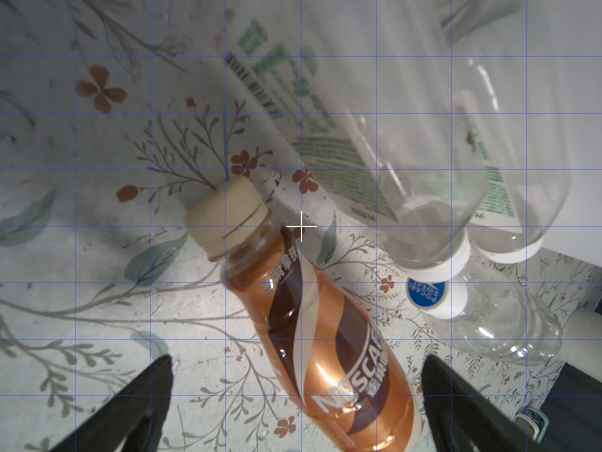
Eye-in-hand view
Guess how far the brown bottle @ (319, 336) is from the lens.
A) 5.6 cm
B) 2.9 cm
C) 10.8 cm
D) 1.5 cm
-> C) 10.8 cm
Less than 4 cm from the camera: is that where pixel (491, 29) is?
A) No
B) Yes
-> A) No
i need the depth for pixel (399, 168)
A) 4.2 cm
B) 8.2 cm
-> B) 8.2 cm
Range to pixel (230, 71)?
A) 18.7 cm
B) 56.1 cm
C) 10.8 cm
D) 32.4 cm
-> C) 10.8 cm
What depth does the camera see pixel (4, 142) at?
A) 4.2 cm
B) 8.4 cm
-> B) 8.4 cm
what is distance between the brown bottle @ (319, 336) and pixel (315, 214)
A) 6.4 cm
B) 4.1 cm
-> A) 6.4 cm
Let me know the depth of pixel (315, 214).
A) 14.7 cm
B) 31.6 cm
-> A) 14.7 cm
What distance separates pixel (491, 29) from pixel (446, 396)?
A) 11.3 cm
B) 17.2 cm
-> A) 11.3 cm
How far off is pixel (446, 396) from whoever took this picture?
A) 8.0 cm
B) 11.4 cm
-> A) 8.0 cm
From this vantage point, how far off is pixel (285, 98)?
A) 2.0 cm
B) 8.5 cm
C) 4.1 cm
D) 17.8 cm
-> B) 8.5 cm
